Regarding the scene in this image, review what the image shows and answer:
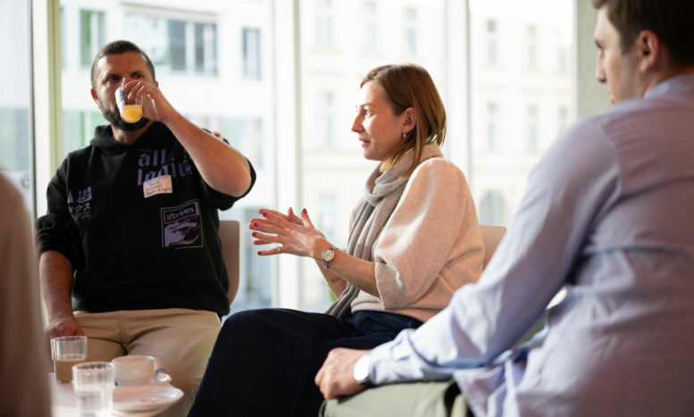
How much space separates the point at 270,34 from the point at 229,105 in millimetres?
514

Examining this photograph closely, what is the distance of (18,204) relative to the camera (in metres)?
0.69

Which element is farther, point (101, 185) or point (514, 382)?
point (101, 185)

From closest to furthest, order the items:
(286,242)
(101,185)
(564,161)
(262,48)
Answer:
1. (564,161)
2. (286,242)
3. (101,185)
4. (262,48)

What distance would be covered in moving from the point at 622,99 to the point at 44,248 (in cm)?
206

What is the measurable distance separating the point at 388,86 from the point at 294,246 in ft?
1.94

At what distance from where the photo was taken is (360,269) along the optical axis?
192 cm

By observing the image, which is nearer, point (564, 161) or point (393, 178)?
point (564, 161)

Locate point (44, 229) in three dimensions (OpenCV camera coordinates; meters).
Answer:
(-1.11, 0.08, 2.50)

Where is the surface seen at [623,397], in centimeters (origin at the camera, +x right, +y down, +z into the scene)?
(42, 29, 104)

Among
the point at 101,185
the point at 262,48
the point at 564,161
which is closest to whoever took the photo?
the point at 564,161

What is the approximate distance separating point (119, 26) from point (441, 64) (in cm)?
222

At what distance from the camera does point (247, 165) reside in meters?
2.44

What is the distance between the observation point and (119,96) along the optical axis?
7.60 feet

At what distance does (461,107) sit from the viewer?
15.8ft

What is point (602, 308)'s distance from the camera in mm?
1054

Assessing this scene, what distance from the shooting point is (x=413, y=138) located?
7.13 feet

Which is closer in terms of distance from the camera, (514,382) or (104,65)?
(514,382)

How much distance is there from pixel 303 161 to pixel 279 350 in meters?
2.63

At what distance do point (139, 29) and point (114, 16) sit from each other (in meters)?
0.16

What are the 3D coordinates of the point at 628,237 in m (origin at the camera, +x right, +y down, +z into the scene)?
(0.43, 0.04, 1.04)

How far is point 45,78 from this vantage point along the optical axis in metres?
3.44

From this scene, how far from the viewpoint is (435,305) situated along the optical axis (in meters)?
1.88
